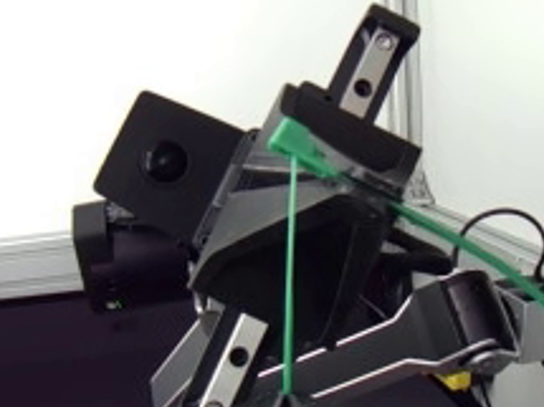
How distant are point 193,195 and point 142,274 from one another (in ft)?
0.23

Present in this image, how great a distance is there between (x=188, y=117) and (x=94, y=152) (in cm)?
59.8

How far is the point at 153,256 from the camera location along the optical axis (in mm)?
259

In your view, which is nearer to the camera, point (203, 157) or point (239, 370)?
point (239, 370)

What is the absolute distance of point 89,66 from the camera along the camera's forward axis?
74.5 cm

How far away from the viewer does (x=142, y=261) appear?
10.18 inches

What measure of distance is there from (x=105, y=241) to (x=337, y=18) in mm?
639

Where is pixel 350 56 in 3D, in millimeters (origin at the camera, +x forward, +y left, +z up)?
(207, -28, 55)

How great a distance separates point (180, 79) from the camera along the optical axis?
77.4 centimetres

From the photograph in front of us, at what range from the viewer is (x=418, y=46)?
0.79 m

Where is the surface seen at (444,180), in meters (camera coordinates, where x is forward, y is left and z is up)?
(0.756, -0.232, 0.033)

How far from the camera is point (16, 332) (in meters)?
2.70

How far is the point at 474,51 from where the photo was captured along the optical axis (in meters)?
0.64

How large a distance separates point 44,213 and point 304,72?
417 mm

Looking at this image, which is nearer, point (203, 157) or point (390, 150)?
point (390, 150)

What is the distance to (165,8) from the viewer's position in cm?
75.1

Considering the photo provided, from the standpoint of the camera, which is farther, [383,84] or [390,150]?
[383,84]

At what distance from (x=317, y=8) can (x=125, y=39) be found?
272 mm

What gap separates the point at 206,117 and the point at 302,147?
0.11 metres

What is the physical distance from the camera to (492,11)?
59.1 centimetres

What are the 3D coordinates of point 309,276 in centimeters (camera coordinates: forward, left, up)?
(16.9, -1.1, -2.2)
